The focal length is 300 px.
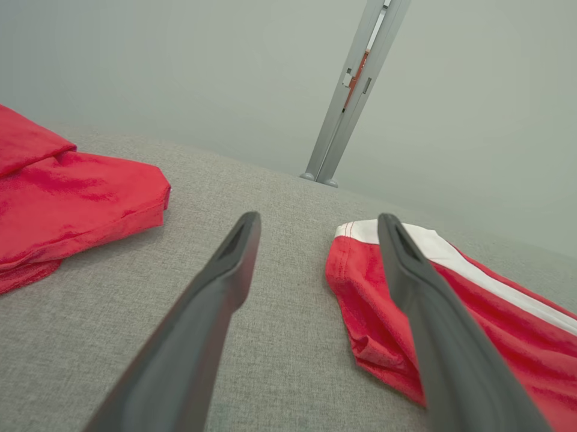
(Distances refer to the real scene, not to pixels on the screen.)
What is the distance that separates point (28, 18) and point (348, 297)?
0.79 meters

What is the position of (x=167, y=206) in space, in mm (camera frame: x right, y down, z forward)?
(-103, -8, 258)

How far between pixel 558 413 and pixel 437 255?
0.489ft

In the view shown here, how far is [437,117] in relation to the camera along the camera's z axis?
0.65 m

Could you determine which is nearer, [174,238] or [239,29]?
[174,238]

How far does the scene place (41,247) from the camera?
183mm

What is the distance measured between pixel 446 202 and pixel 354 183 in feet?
0.88

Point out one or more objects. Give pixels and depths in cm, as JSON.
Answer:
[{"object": "metal post", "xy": [345, 95], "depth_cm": 63.6}]

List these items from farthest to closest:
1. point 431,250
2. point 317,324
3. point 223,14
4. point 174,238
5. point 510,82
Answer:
1. point 510,82
2. point 223,14
3. point 431,250
4. point 174,238
5. point 317,324

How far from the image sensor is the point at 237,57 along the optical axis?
23.58 inches

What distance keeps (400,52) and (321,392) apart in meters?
0.64

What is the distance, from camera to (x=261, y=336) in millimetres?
199

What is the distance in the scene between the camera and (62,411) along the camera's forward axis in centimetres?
14.4

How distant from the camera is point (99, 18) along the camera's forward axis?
0.57m

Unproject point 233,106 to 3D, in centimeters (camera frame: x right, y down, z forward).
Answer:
(-12.1, -24.4, 65.6)

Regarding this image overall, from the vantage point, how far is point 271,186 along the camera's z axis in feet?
1.21

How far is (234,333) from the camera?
196mm

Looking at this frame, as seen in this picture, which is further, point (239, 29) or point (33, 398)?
point (239, 29)
